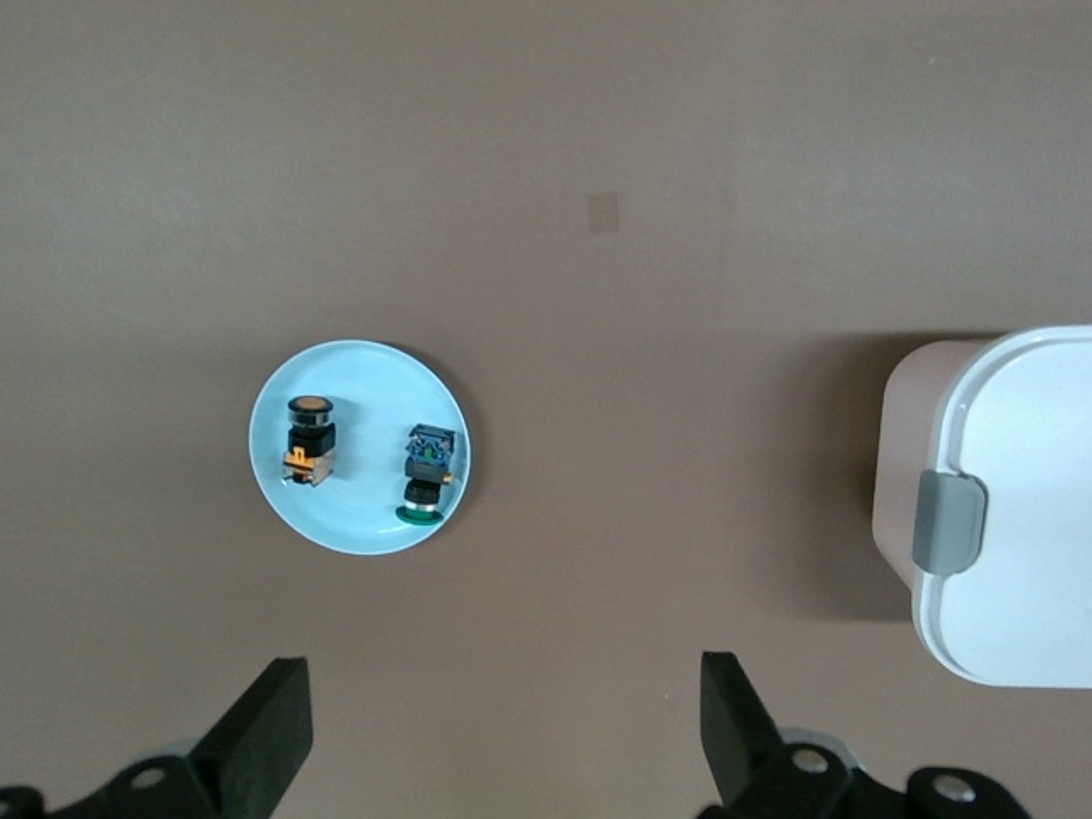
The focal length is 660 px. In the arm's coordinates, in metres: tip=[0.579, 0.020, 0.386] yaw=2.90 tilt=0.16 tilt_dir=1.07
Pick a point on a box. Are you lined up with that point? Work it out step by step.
Box: at (1007, 512)
Going straight down, the gripper lands at: (557, 379)
Offset right in the image ≈ 0.277 m
Offset up in the image ≈ -0.057 m
Image right, in the arm's axes = (cos(yaw), sin(yaw)) = (cos(2.90), sin(2.90)) = (-0.971, 0.239)
Image up, in the arm's axes = (-sin(yaw), cos(yaw)) = (-0.239, -0.971)
Move = offset right × image right + offset up × image up = 0.277 × (-0.971, 0.239) + (-0.057) × (-0.239, -0.971) = (-0.255, 0.122) m
Target = tip + move = (0.579, 0.020) + (-0.255, 0.122) = (0.324, 0.142) m
Length of the move = √((-0.255)² + 0.122²) = 0.283 m
Lined up (within 0.02 m)? 0.283 ≥ 0.02, so no
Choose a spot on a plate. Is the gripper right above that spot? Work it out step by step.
Plate: at (367, 389)
Going straight down, the gripper lands at: (557, 379)
Offset right in the image ≈ -0.159 m
Offset up in the image ≈ -0.006 m
Image right, in the arm's axes = (cos(yaw), sin(yaw)) = (cos(2.90), sin(2.90)) = (-0.971, 0.239)
Image up, in the arm's axes = (-sin(yaw), cos(yaw)) = (-0.239, -0.971)
Move = offset right × image right + offset up × image up = -0.159 × (-0.971, 0.239) + (-0.006) × (-0.239, -0.971) = (0.156, -0.032) m
Target = tip + move = (0.579, 0.020) + (0.156, -0.032) = (0.735, -0.012) m
Length of the move = √(0.156² + (-0.032)²) = 0.159 m
Lined up (within 0.02 m)? 0.159 ≥ 0.02, so no
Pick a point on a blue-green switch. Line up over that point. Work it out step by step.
Blue-green switch: at (427, 470)
Going straight down, the gripper lands at: (557, 379)
Offset right in the image ≈ -0.106 m
Offset up in the image ≈ -0.067 m
Image right, in the arm's axes = (cos(yaw), sin(yaw)) = (cos(2.90), sin(2.90)) = (-0.971, 0.239)
Image up, in the arm's axes = (-sin(yaw), cos(yaw)) = (-0.239, -0.971)
Move = offset right × image right + offset up × image up = -0.106 × (-0.971, 0.239) + (-0.067) × (-0.239, -0.971) = (0.119, 0.040) m
Target = tip + move = (0.579, 0.020) + (0.119, 0.040) = (0.698, 0.060) m
Length of the move = √(0.119² + 0.040²) = 0.126 m
Already lined up (within 0.02 m)? 0.126 ≥ 0.02, so no
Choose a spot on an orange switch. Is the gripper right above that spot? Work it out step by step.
Orange switch: at (307, 441)
Going straight down, the gripper lands at: (557, 379)
Offset right in the image ≈ -0.198 m
Offset up in the image ≈ -0.040 m
Image right, in the arm's axes = (cos(yaw), sin(yaw)) = (cos(2.90), sin(2.90)) = (-0.971, 0.239)
Image up, in the arm's axes = (-sin(yaw), cos(yaw)) = (-0.239, -0.971)
Move = offset right × image right + offset up × image up = -0.198 × (-0.971, 0.239) + (-0.040) × (-0.239, -0.971) = (0.202, -0.008) m
Target = tip + move = (0.579, 0.020) + (0.202, -0.008) = (0.781, 0.012) m
Length of the move = √(0.202² + (-0.008)²) = 0.202 m
Lined up (within 0.02 m)? 0.202 ≥ 0.02, so no
